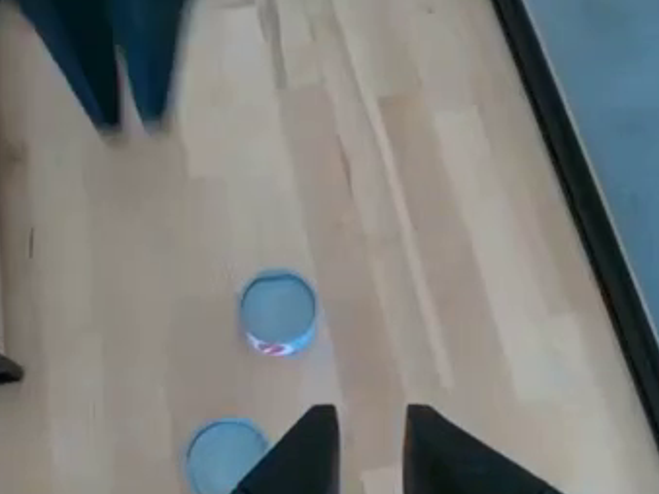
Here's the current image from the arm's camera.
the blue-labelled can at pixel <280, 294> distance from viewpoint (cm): 52
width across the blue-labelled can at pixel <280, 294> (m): 0.06
